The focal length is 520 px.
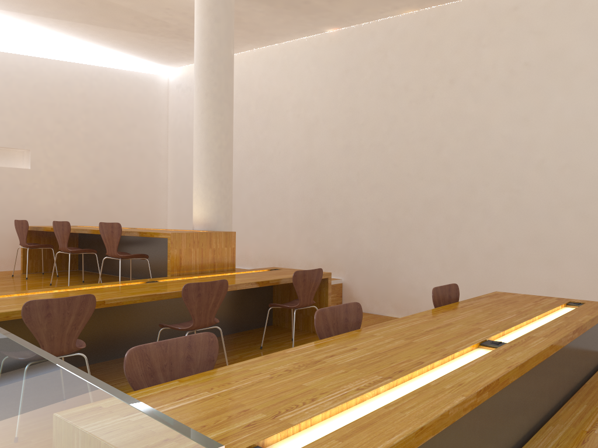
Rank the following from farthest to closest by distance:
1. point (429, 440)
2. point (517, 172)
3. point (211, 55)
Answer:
point (211, 55) > point (517, 172) > point (429, 440)

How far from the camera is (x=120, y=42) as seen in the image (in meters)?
7.33

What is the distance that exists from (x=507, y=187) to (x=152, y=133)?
5756 mm

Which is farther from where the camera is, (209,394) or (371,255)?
(371,255)

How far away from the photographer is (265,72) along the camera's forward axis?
7.28m

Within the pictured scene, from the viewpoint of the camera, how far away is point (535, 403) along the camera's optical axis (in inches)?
81.4

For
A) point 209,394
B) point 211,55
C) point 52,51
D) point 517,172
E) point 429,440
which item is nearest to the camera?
point 429,440

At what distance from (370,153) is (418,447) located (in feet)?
16.6

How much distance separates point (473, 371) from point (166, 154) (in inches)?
304

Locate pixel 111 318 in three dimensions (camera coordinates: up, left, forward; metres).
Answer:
(-0.74, 1.46, 4.02)

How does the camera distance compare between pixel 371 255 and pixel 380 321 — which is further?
pixel 371 255

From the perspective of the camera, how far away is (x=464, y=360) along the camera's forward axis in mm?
1997

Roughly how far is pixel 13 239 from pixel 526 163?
6.38m

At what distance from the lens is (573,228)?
4730 mm

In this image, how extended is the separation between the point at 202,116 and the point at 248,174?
2.10m

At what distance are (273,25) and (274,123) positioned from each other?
129 cm

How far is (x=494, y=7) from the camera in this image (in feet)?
17.0

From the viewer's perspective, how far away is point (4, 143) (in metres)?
6.85

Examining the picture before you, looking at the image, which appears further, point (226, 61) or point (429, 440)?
point (226, 61)

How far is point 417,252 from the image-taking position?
575 centimetres

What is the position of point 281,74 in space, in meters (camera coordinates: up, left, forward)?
(2.04, 0.24, 7.08)

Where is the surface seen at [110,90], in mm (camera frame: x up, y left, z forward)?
(2062, 2906, 7966)

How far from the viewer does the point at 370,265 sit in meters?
6.15
